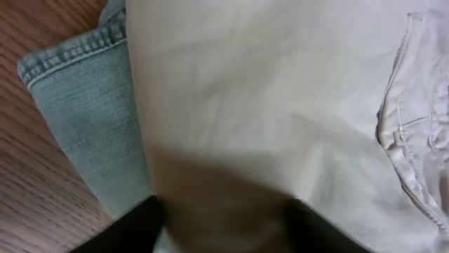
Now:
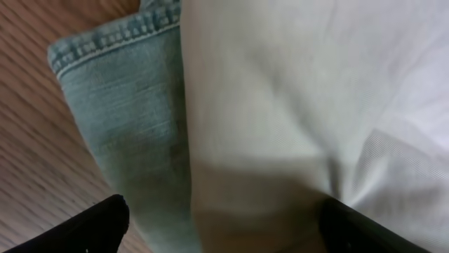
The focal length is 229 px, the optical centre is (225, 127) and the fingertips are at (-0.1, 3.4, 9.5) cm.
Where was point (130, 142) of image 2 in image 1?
[96, 139]
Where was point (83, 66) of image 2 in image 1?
[50, 77]
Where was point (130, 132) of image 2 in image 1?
[96, 131]
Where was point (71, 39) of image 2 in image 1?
[38, 54]
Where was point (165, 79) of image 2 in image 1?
[122, 84]
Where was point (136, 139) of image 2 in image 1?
[101, 136]
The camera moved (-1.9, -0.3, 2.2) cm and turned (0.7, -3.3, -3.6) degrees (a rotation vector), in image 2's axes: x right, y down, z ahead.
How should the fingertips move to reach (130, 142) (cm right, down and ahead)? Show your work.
In image 1: (96, 139)
Lens distortion: small
With the camera's turn undone = (96, 139) rotated by (-0.7, 3.3, 3.6) degrees = (112, 134)
Parallax in x = 112 − 130 = -18 px
Pixels from centre = 112 − 225 = -113 px
Depth = (focal length × move right − pixels from centre × move ahead) ÷ parallax = (229 × (-1.9) − (-113) × 2.2) ÷ (-18) = (-435.1 − (-248.6)) ÷ (-18) = -186.5 ÷ (-18) = 10.4 cm
Right of the camera = (x − centre x) × depth ÷ focal length = (130 − 225) × 10.4 ÷ 229 = -4.3 cm
Down from the camera = (y − centre y) × depth ÷ focal length = (142 − 127) × 10.4 ÷ 229 = 0.7 cm
Offset = (right, down, depth) − fingertips = (-4.3, 0.7, 10.4) − (-0.1, 3.4, 9.5) = (-4.2, -2.7, 0.9) cm
Between the fingers? no
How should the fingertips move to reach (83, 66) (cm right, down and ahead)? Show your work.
In image 1: (50, 77)
Lens distortion: small
With the camera's turn undone = (50, 77) rotated by (-0.7, 3.3, 3.6) degrees = (74, 72)
Parallax in x = 74 − 83 = -9 px, too small to triangulate
Estimated depth ≈ 9.6 cm
Right of the camera = (x − centre x) × depth ÷ focal length = (83 − 225) × 9.6 ÷ 229 = -6.0 cm
Down from the camera = (y − centre y) × depth ÷ focal length = (66 − 127) × 9.6 ÷ 229 = -2.6 cm
Offset = (right, down, depth) − fingertips = (-6.0, -2.6, 9.6) − (-0.1, 3.4, 9.5) = (-5.9, -6.0, 0.1) cm
Between the fingers? no
